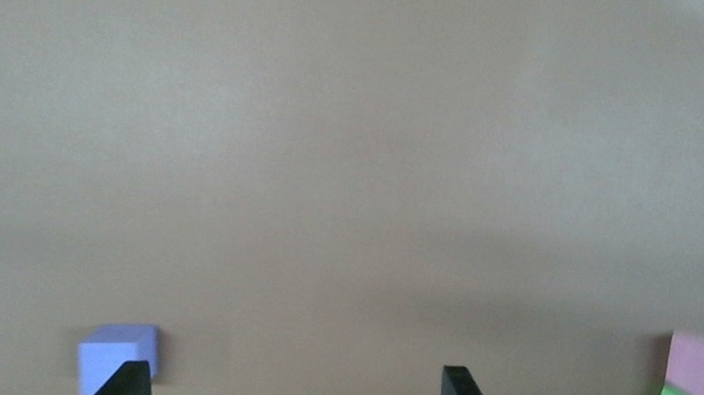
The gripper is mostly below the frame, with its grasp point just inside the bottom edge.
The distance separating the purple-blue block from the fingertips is 424 millimeters.
